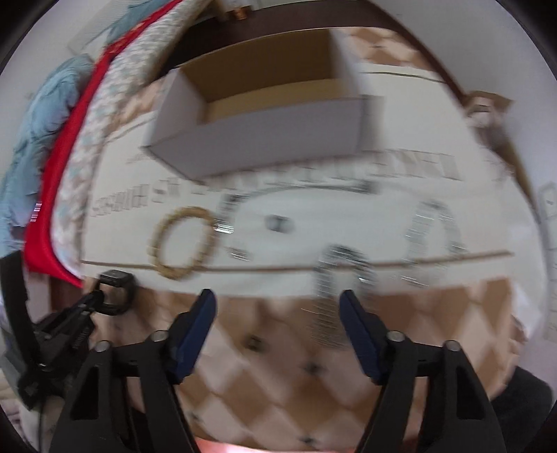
Along the camera's viewing axis, point (403,237) is 15 cm out.
The range from the camera to point (379,144) is 17 cm.
The distance of point (396,311) from point (277,151) is about 16 cm.
The camera is separated from point (308,54) by 16 cm.
